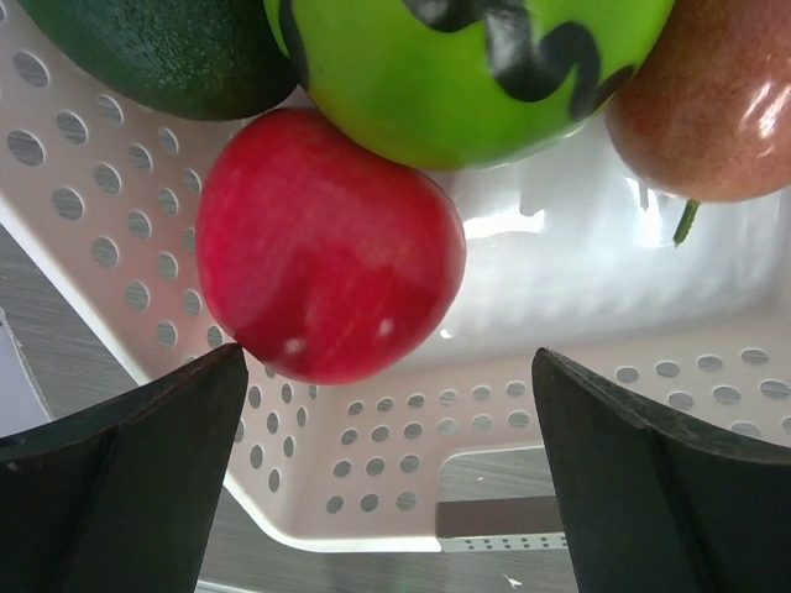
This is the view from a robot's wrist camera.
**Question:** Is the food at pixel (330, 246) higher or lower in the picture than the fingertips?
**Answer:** higher

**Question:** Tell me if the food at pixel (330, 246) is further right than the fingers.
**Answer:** no

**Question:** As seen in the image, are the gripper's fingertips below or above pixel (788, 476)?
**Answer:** above

